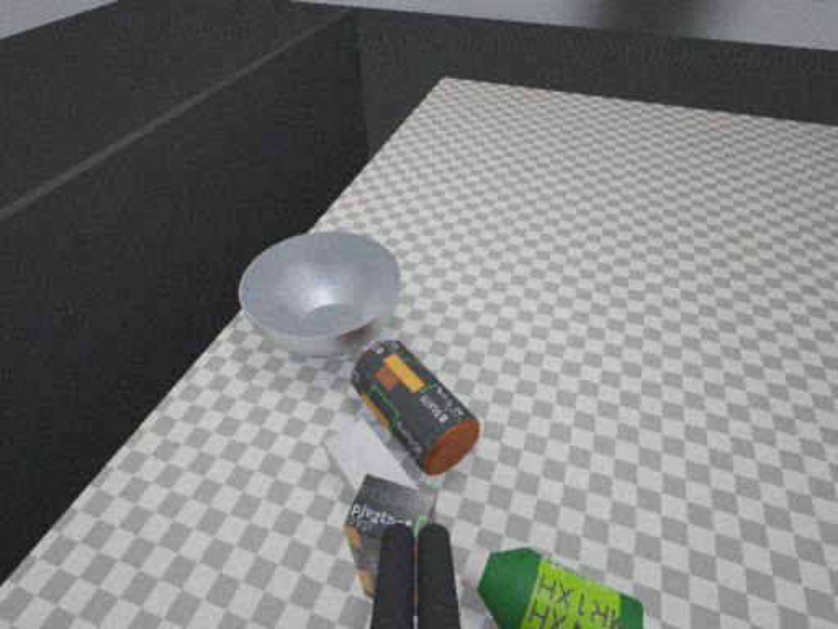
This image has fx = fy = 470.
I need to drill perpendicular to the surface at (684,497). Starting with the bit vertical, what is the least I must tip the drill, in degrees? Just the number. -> 0
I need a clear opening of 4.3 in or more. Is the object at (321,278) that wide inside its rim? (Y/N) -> Y.
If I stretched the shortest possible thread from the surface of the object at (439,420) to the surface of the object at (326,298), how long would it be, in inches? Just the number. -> 0.6
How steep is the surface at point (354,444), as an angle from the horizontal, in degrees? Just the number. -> 0
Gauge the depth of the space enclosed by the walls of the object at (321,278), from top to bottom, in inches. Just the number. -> 3.0
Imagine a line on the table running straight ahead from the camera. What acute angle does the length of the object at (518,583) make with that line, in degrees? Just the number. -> 64
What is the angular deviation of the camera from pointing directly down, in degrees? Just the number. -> 44
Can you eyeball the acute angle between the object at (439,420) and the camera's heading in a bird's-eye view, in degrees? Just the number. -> 37
